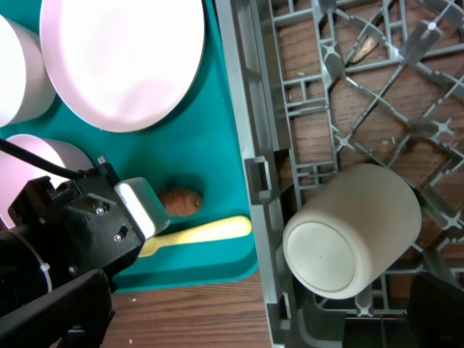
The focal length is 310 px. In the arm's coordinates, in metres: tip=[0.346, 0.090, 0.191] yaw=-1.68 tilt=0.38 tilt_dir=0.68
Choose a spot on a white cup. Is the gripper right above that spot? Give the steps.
White cup: pixel (352, 230)
Spot straight below the gripper: (302, 206)
Offset right in the image ≈ 0.029 m
Offset up in the image ≈ -0.007 m
Image right, in the arm's axes = (cos(yaw), sin(yaw)) = (cos(-1.68), sin(-1.68)) = (-0.109, -0.994)
Image up, in the arm's axes = (-sin(yaw), cos(yaw)) = (0.994, -0.109)
Move = offset right × image right + offset up × image up = 0.029 × (-0.109, -0.994) + (-0.007) × (0.994, -0.109) = (-0.010, -0.028) m
Target = tip + move = (0.346, 0.090) + (-0.010, -0.028) = (0.336, 0.062) m
Distance to move = √((-0.010)² + (-0.028)²) = 0.030 m
Lined up (within 0.02 m)? 0.030 ≥ 0.02, so no
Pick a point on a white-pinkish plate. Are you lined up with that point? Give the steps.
White-pinkish plate: pixel (122, 46)
Spot straight below the gripper: (302, 206)
Offset right in the image ≈ -0.201 m
Offset up in the image ≈ 0.123 m
Image right, in the arm's axes = (cos(yaw), sin(yaw)) = (cos(-1.68), sin(-1.68)) = (-0.109, -0.994)
Image up, in the arm's axes = (-sin(yaw), cos(yaw)) = (0.994, -0.109)
Move = offset right × image right + offset up × image up = -0.201 × (-0.109, -0.994) + 0.123 × (0.994, -0.109) = (0.144, 0.186) m
Target = tip + move = (0.346, 0.090) + (0.144, 0.186) = (0.490, 0.276) m
Distance to move = √(0.144² + 0.186²) = 0.235 m
Lined up (within 0.02 m)? 0.235 ≥ 0.02, so no
